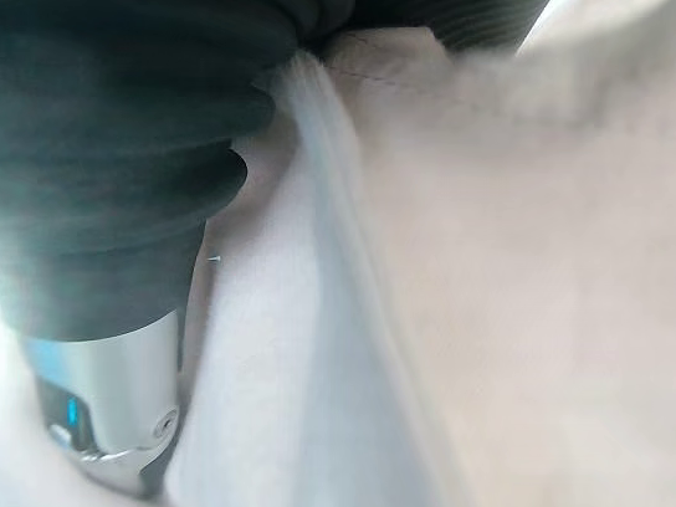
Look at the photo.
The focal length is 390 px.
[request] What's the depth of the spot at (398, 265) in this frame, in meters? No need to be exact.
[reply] Close to 0.10 meters.
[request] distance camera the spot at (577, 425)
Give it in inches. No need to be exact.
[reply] I'd say 4 inches.
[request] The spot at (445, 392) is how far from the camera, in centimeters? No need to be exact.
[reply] That's 9 centimeters.
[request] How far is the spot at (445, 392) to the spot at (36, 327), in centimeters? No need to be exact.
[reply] About 9 centimeters.
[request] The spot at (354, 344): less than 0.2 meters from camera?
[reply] Yes.
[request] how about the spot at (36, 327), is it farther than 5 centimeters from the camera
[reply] Yes.
